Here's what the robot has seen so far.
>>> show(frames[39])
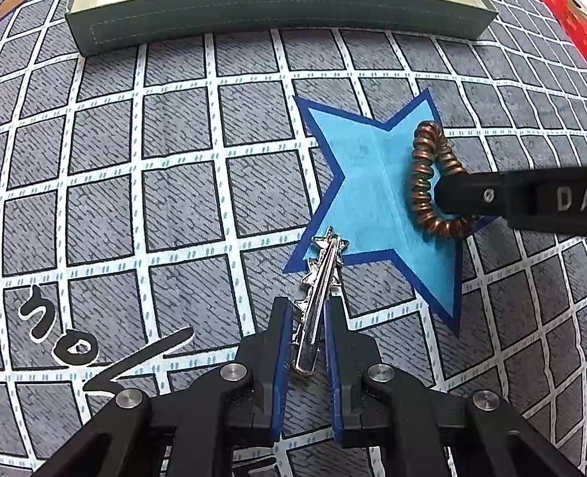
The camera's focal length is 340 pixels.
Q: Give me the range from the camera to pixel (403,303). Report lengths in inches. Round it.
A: 6 inches.
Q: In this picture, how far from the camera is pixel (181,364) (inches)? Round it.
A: 5 inches.
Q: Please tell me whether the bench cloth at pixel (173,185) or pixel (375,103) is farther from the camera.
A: Pixel (375,103).
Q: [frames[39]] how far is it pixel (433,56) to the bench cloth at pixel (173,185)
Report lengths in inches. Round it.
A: 7 inches.
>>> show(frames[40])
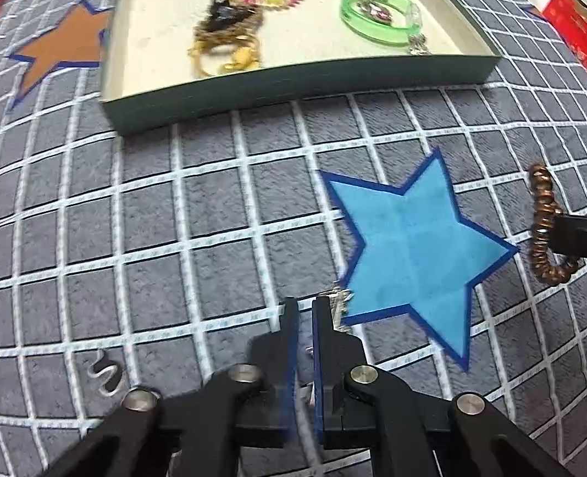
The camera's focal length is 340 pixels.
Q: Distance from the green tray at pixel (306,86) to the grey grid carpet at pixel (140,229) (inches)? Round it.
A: 5 inches.
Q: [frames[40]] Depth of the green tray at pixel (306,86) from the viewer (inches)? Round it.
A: 8 inches.
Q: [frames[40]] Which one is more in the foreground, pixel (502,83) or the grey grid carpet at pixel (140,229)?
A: The grey grid carpet at pixel (140,229).
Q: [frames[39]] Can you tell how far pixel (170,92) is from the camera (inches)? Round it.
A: 6 inches.
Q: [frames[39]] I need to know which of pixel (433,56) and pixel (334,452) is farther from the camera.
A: Pixel (433,56).
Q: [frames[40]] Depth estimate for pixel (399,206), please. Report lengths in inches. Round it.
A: 7 inches.
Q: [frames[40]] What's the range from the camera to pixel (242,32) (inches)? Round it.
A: 8 inches.
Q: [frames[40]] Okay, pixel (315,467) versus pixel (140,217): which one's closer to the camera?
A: Pixel (315,467).
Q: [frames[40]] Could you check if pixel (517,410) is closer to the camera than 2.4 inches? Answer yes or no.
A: No.
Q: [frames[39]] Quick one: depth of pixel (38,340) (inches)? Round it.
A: 4 inches.
